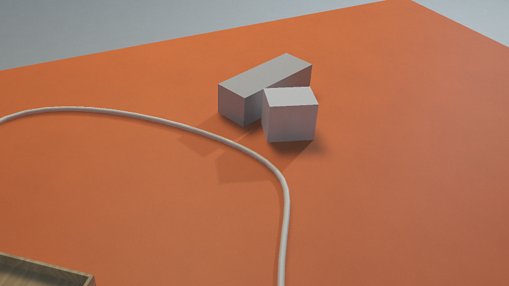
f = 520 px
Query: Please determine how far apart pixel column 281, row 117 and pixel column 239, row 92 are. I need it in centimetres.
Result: 6 centimeters.
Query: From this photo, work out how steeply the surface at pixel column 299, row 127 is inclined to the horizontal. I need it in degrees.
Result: 90 deg.
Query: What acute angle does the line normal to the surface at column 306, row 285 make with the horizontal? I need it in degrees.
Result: 90 deg.
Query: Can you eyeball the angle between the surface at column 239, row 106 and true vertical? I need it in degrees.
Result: 0 deg.
